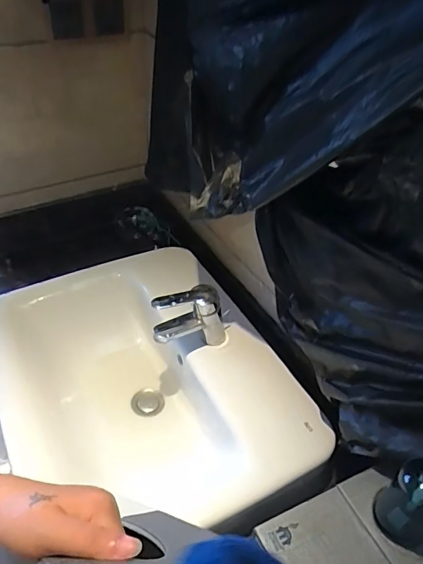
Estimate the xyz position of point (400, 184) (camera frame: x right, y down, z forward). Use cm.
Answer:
(17.3, -8.8, 41.8)

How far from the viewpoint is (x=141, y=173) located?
3.703ft

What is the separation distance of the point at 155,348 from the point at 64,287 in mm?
217

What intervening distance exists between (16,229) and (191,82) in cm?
60.9

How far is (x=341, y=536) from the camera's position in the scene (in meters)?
0.494

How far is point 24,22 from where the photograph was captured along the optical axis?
2.503 feet

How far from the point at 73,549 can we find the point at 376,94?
41.1 centimetres

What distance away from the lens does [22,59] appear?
913 millimetres

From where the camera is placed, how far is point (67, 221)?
1.082 meters

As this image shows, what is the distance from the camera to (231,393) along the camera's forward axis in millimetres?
709

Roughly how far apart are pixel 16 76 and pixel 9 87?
115mm

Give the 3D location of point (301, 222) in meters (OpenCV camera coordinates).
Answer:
(0.110, -0.071, 0.553)

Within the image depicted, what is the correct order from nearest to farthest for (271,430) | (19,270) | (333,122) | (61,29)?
(333,122)
(271,430)
(61,29)
(19,270)

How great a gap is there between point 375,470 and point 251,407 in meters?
0.205

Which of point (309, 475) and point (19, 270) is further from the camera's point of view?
point (19, 270)

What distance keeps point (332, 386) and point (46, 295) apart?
1.840 ft

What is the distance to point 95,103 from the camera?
1.262m

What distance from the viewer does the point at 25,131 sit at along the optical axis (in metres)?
1.078

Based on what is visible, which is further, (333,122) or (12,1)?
(12,1)

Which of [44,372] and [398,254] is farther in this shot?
[44,372]

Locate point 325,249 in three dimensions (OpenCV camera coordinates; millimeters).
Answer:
(133, -37, 521)

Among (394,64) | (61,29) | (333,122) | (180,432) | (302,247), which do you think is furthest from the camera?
(61,29)

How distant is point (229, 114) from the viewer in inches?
22.93
